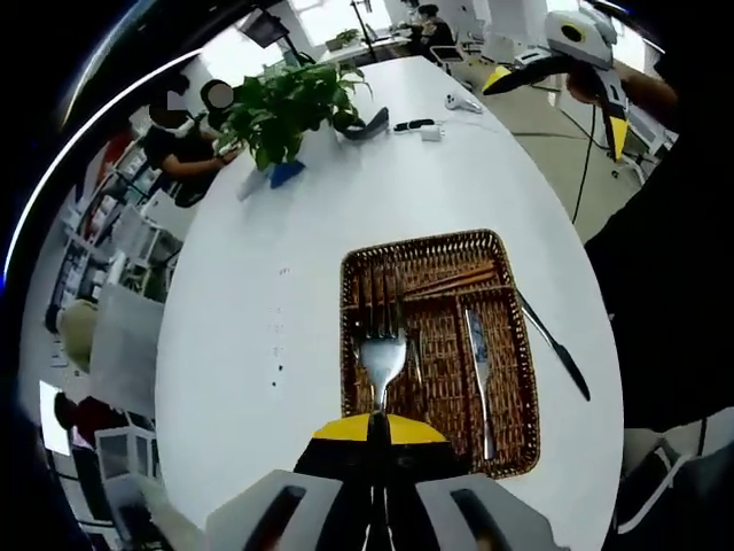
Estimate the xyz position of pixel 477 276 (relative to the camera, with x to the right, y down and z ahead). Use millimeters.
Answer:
(150, -35, 359)

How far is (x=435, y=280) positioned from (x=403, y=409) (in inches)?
7.96

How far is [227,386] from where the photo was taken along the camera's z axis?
16.50 inches

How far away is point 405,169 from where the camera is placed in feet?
1.652

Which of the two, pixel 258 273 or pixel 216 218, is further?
pixel 216 218

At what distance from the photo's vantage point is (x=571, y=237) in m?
0.344

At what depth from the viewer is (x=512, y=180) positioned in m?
0.421

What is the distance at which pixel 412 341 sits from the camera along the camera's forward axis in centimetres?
35.1

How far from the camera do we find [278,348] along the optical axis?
0.417 metres

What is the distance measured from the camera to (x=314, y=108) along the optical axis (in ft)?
1.319

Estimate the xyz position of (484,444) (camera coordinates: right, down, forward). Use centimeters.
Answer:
(14.3, 20.4, 27.2)

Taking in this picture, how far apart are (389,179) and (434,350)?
15.10 inches

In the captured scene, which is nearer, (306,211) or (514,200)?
(514,200)

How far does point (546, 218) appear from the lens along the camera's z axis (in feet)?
1.217

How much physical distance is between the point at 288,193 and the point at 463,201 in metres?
0.458

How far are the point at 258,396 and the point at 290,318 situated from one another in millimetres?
167

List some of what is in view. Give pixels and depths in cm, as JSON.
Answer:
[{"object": "dark handle", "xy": [555, 346], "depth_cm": 29.4}, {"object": "silver metal fork", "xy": [382, 344], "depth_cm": 13.2}, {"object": "white oval counter", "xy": [229, 333], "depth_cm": 46.6}, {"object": "silver table knife", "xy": [478, 365], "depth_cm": 31.2}, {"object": "brown woven wicker cutlery tray", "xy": [442, 328], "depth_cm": 34.7}]

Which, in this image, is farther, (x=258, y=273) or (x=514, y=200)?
(x=258, y=273)
